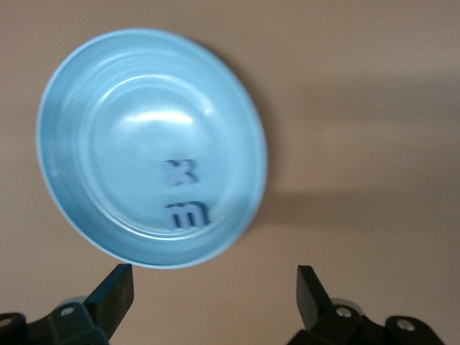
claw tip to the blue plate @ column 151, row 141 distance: 5 in
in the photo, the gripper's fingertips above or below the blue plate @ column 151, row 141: below
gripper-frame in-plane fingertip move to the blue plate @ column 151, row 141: 2 in left, then 3 in up
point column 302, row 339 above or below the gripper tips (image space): below
